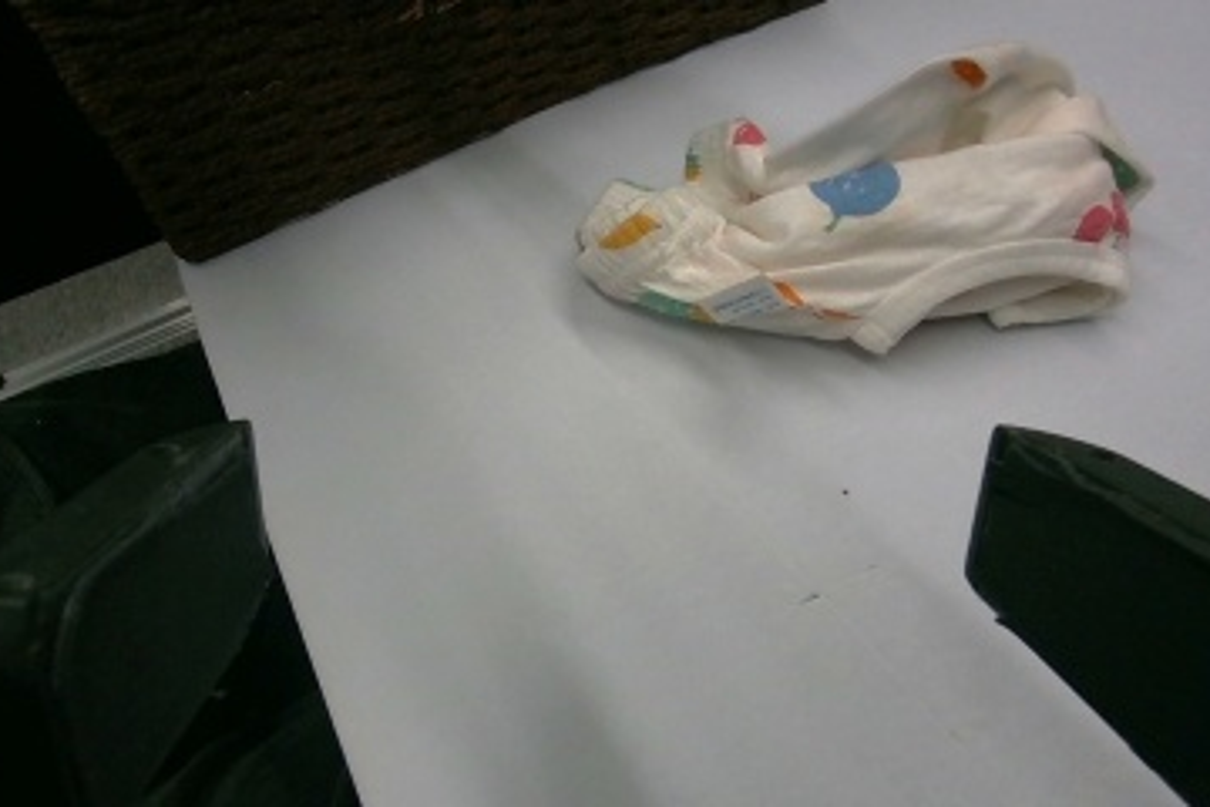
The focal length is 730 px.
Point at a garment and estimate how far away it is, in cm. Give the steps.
Pixel: (865, 220)
Endpoints: (581, 258), (1138, 166)
Size in pixels = √((1138 − 581)² + (258 − 166)²) = 565 px
Real size ≈ 18.1 cm
Distance from the camera = focal length × real size / size in pixels = 730 × 18.1 / 565 = 23.4 cm
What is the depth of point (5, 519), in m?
0.258
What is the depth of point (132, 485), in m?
0.069
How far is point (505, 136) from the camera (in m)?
0.365
